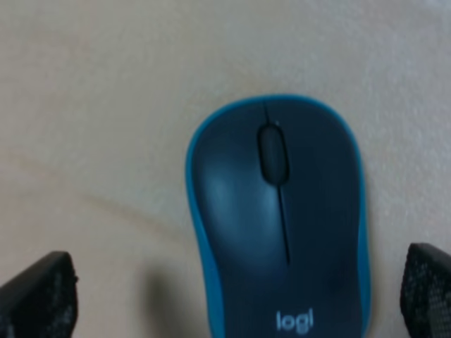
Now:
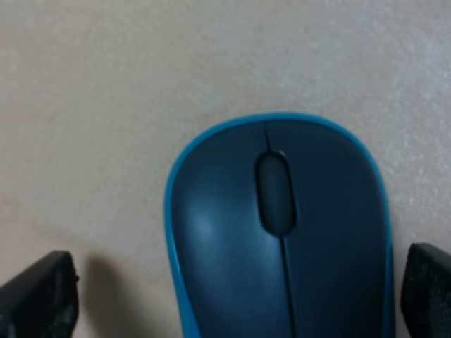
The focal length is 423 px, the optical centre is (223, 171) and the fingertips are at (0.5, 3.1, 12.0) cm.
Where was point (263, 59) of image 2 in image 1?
[262, 53]
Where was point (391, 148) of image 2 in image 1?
[366, 123]
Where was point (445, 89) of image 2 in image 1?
[409, 75]
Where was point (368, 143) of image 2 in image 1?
[348, 119]
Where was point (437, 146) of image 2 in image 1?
[403, 120]
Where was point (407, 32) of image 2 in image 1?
[376, 28]
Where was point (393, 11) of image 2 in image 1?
[365, 11]
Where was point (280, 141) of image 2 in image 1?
[277, 115]
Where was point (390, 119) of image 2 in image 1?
[365, 99]
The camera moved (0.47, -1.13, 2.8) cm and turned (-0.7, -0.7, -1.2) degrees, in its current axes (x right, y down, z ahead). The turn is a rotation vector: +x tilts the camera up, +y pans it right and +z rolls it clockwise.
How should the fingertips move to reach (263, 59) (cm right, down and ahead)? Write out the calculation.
In image 1: (262, 53)
Lens distortion: small, but the shift is too small to rely on once the turn is undone
Estimated depth ~ 12.0 cm
Right of the camera = (x - centre x) * depth / focal length = (263 - 223) * 12.0 / 423 = 1.1 cm
Down from the camera = (y - centre y) * depth / focal length = (59 - 171) * 12.0 / 423 = -3.2 cm
From the fingertips = (right, down, depth) - fingertips = (1.1, -3.2, 12.0) - (0.5, 3.1, 12.0) = (0.6, -6.3, 0.0) cm
Between the fingers? no
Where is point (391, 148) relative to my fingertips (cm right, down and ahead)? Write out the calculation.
In image 1: (366, 123)
Lens distortion: small
Without the rotation = (366, 123) rotated by (0.7, 0.7, 1.2) degrees = (373, 121)
Disparity in y = 121 - 148 = -27 px
Pixels from centre = 121 - 171 = -50 px
Depth = (focal length * move down - pixels from centre * move ahead) / disparity = (423 * (-1.13) - (-50) * 2.8) / (-27) = (-477.99 - (-140)) / (-27) = -337.99 / (-27) = 12.5 cm
Right of the camera = (x - centre x) * depth / focal length = (391 - 223) * 12.5 / 423 = 5.0 cm
Down from the camera = (y - centre y) * depth / focal length = (148 - 171) * 12.5 / 423 = -0.7 cm
From the fingertips = (right, down, depth) - fingertips = (5.0, -0.7, 12.5) - (0.5, 3.1, 12.0) = (4.5, -3.8, 0.5) cm
Between the fingers? no
